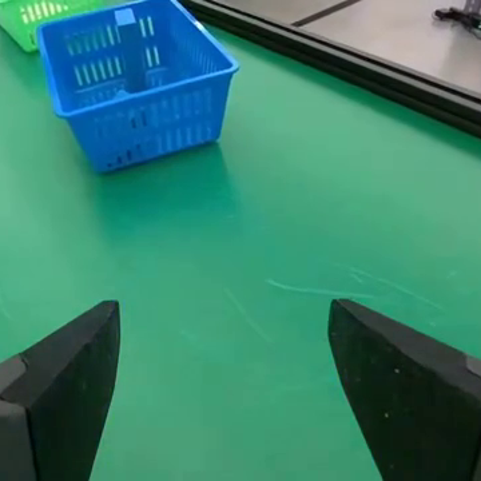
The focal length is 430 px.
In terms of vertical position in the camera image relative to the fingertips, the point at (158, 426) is further down.
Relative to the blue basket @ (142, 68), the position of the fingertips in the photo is lower.
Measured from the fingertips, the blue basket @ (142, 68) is 11 inches away.
